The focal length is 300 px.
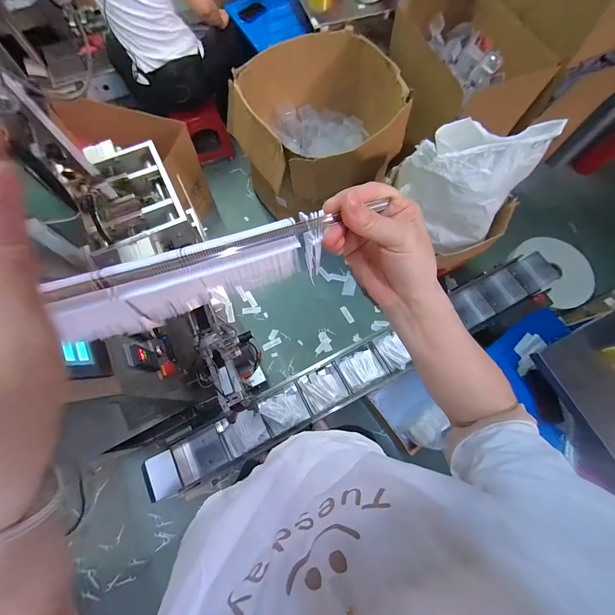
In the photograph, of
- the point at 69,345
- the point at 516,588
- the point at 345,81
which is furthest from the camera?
the point at 345,81

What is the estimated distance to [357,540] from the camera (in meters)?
0.224

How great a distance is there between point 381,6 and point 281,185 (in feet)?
3.218

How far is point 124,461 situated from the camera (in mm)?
1180

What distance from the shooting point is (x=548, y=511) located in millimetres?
212

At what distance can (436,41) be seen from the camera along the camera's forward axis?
145.3cm

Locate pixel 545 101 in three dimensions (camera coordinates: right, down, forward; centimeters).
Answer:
(98.3, -84.8, 121.9)

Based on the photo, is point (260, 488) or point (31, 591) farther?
point (260, 488)

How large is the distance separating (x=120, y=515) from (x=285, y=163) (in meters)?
1.492

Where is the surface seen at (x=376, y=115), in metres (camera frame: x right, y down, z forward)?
(0.336, -0.928, 1.429)

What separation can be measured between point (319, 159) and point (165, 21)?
947mm

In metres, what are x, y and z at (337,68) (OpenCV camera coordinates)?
(0.142, -1.130, 1.396)

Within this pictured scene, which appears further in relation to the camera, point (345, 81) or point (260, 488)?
point (345, 81)

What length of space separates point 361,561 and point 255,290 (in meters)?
1.307

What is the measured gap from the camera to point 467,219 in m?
0.896

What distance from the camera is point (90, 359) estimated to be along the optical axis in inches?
20.01

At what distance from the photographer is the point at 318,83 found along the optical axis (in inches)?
57.57

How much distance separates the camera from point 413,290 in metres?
0.243

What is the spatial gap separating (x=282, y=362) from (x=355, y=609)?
4.006 ft

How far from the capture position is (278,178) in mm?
1224

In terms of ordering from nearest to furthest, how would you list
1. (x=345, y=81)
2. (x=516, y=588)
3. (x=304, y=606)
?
(x=516, y=588), (x=304, y=606), (x=345, y=81)

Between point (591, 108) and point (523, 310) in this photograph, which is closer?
point (523, 310)

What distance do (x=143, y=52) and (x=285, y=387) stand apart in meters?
1.568
